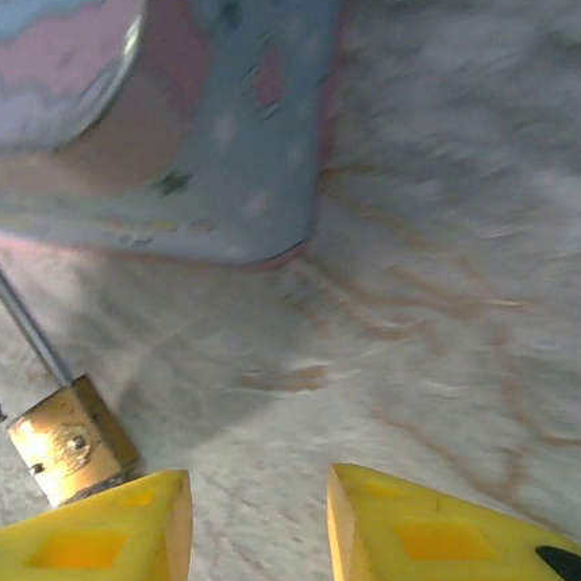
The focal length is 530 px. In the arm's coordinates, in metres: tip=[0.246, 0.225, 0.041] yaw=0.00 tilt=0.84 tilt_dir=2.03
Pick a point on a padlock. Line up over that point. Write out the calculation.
Padlock: at (72, 442)
Where the gripper would land: (317, 481)
Offset right in the picture ≈ -0.058 m
Offset up in the picture ≈ 0.009 m
Picture right, in the arm's axes = (cos(yaw), sin(yaw)) = (cos(0.00), sin(0.00)) = (1.000, 0.000)
Picture up, in the arm's axes = (-sin(yaw), cos(yaw)) = (0.000, 1.000)
Move = offset right × picture right + offset up × picture up = -0.058 × (1.000, 0.000) + 0.009 × (0.000, 1.000) = (-0.058, 0.009) m
Goal = tip + move = (0.246, 0.225) + (-0.058, 0.009) = (0.188, 0.234) m
Length of the move = √((-0.058)² + 0.009²) = 0.059 m
Lined up to begin with (within 0.02 m)? 0.059 ≥ 0.02, so no
